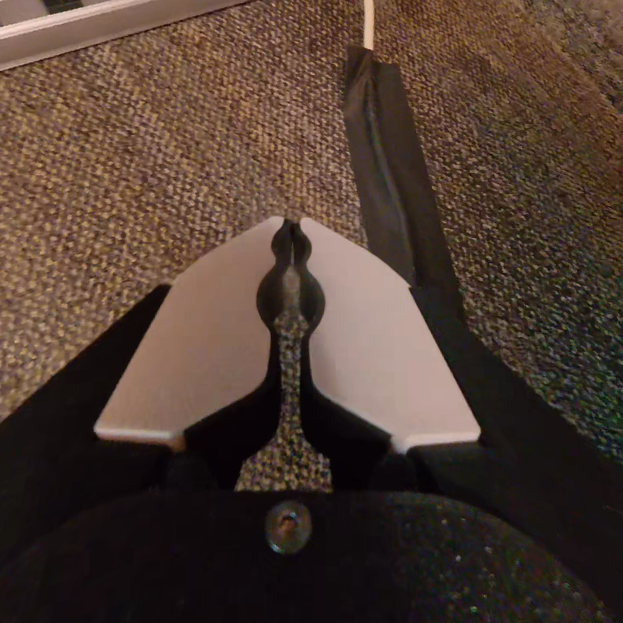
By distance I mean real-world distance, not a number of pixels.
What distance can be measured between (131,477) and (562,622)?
0.177ft

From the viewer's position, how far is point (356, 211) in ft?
1.155

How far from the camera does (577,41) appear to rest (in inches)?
19.23

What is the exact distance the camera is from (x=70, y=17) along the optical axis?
28.3 cm

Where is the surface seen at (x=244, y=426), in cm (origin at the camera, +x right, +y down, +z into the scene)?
(-1.2, 1.9, 7.2)

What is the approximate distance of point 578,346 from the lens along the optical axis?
382 mm

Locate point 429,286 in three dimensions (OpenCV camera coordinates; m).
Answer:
(0.101, -0.025, 0.353)

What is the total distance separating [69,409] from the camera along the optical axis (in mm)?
68

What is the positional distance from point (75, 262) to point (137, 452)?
0.268 m

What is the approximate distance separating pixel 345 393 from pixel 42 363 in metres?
0.267

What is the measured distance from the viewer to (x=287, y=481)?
0.294m

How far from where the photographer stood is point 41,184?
0.285m

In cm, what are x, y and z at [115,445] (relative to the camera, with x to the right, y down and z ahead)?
(-3.0, 2.0, 6.4)

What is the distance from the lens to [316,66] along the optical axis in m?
0.375

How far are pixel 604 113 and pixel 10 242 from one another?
0.633 metres

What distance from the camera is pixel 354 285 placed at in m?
0.097

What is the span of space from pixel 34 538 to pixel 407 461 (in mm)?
51
